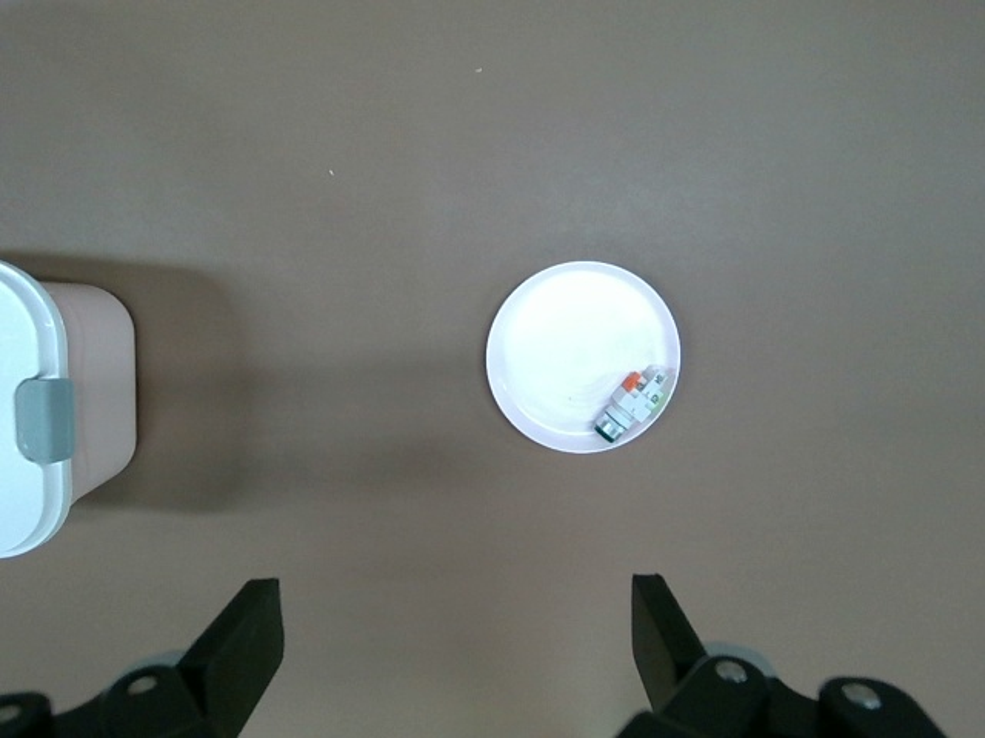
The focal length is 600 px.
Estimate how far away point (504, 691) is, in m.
0.64
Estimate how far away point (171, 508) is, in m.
0.62
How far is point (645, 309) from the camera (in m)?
0.57
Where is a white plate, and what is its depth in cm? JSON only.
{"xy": [582, 326], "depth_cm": 57.8}
